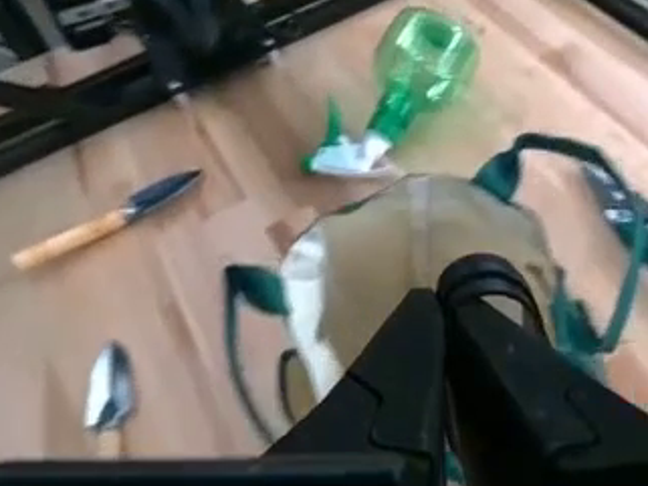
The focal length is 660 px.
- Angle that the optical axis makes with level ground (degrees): 52 deg
